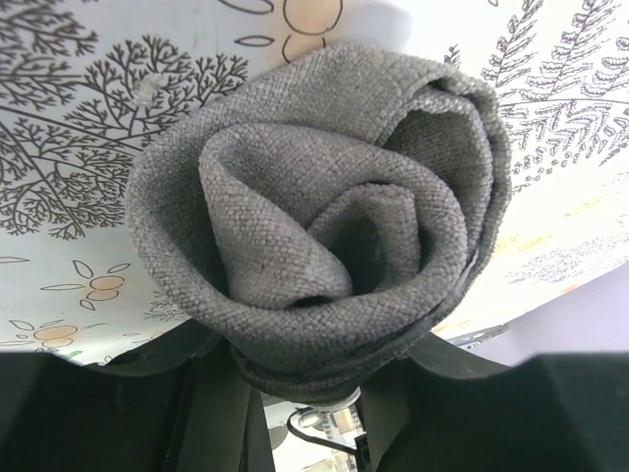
Input: How far back from the spot at pixel (581,391) is the spot at pixel (360,247) along the optical axis in mm? Answer in a sentence.
Output: The additional distance from the camera to the spot at pixel (360,247), beyond the spot at pixel (581,391), is 46 millimeters.
Input: Now find how far the napkin @ (324,217) is from the spot at pixel (65,208). (in mm) Answer in a sentence.
Output: The Euclidean distance from the spot at pixel (65,208) to the napkin @ (324,217) measures 58 millimeters.
Input: How far does the napkin @ (324,217) lie from the point of view of this shot in mm? Tell me briefly.
Output: From the lens, the napkin @ (324,217) is about 73 millimeters away.
Input: Between the spot at pixel (360,247) and the spot at pixel (603,68), what's the distance in mm? Answer in a sentence.
Output: The distance of the spot at pixel (360,247) from the spot at pixel (603,68) is about 92 millimeters.
Input: How far is the spot at pixel (603,68) from where the picture was taken in mm? Answer in a sentence.
Output: The estimated depth of the spot at pixel (603,68) from the camera is 106 millimeters.
Input: I want the depth gap: how far behind the spot at pixel (294,123) is the spot at pixel (607,251) in mm? Answer in a sentence.
Output: Relative to the spot at pixel (294,123), the spot at pixel (607,251) is further back by 278 millimeters.
Input: depth of the spot at pixel (65,208)
(in mm) Answer in a sentence.
Output: The camera sees the spot at pixel (65,208) at a depth of 84 millimeters.
Input: So how far away from us is the spot at pixel (264,201) in this picture in mm? Answer in a sentence.
Output: Seen from the camera, the spot at pixel (264,201) lies at a depth of 67 millimeters.
